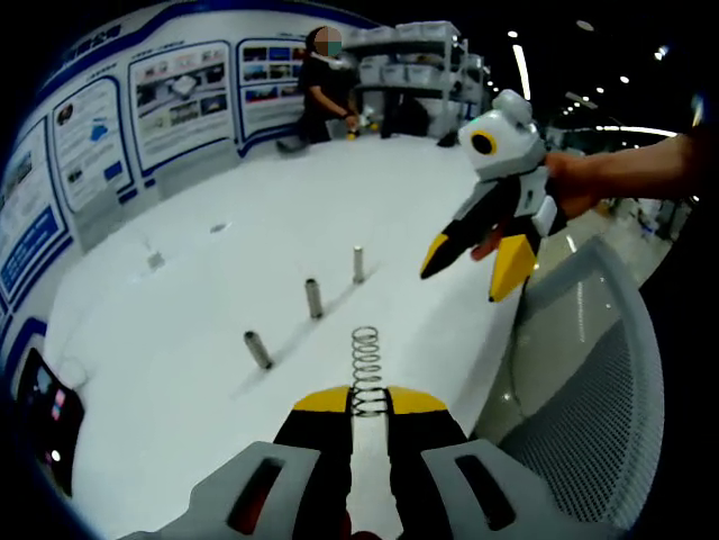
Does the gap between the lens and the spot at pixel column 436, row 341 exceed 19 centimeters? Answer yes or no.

Yes.

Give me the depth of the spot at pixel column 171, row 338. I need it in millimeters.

Approx. 250 millimeters.

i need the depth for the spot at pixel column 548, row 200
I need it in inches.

Approx. 5.6 inches.

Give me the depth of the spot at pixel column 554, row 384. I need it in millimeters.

Approx. 188 millimeters.

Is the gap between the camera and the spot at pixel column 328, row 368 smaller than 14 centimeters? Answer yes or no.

No.

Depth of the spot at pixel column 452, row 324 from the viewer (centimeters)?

Approx. 28.2 centimeters.

